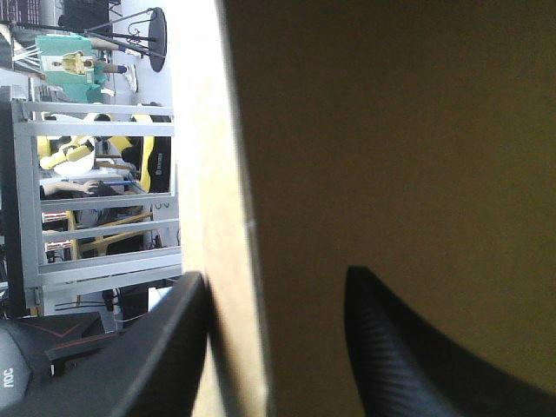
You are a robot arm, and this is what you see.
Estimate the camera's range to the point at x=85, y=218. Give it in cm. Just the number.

397.0

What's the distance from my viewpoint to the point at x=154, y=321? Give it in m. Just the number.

0.088

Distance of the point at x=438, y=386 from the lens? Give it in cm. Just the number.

6.5

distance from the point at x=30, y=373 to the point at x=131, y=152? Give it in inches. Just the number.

119.9

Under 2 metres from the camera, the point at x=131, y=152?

No

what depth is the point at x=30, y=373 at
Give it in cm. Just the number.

158.2

